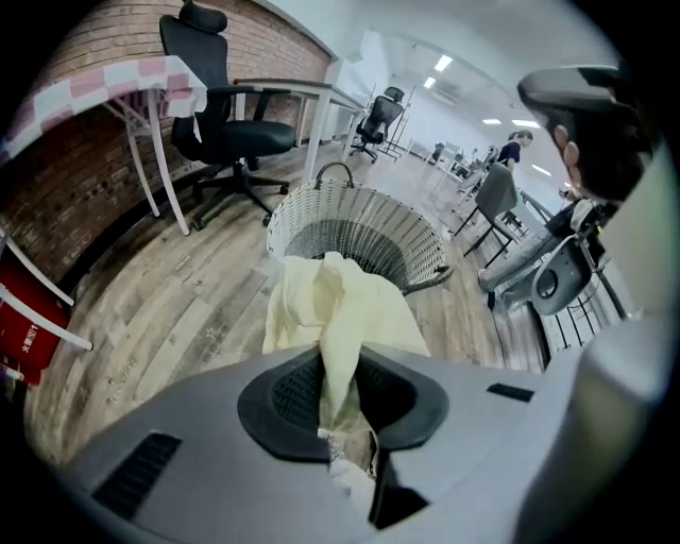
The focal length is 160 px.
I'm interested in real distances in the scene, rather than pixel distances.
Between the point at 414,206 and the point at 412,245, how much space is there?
4.579 feet

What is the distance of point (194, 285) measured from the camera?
50.8 centimetres

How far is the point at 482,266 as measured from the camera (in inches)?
49.86

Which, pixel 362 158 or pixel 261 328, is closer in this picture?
pixel 261 328

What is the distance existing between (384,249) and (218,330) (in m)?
0.66

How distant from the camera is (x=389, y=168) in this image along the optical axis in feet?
7.83

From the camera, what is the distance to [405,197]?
169.2 cm

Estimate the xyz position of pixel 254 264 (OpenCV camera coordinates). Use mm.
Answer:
(-353, -17, 645)

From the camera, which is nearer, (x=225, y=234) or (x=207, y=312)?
(x=207, y=312)

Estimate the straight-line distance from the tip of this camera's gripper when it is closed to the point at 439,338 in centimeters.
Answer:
79.7

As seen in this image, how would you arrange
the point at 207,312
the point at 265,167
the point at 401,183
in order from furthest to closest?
the point at 401,183
the point at 265,167
the point at 207,312

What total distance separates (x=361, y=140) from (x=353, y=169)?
1.04 m

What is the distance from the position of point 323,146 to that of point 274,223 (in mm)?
2711

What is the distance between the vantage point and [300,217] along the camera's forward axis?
0.42 meters

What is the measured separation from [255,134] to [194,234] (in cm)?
55.9

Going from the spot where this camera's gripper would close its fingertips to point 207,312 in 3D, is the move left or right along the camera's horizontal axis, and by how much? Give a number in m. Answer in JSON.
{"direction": "left", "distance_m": 0.467}

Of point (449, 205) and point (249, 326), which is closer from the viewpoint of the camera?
point (249, 326)

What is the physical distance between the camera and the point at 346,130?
3032 millimetres

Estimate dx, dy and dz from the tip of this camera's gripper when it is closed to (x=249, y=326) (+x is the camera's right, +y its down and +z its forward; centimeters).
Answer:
(-30.7, 14.8, 38.1)

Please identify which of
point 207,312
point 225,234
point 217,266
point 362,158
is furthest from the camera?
point 362,158

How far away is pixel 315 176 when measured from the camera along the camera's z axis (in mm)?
1357

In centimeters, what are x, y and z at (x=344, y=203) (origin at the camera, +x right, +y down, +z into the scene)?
(2.6, -20.7, 49.0)

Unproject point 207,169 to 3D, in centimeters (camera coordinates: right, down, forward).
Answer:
(-97.1, -74.5, 89.5)

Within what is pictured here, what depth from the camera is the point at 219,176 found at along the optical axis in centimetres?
98.9

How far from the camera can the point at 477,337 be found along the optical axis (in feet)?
2.38

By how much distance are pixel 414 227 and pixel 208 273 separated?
793 millimetres

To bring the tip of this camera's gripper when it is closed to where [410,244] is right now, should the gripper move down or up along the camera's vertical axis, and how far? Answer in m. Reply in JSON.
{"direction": "up", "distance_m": 0.129}
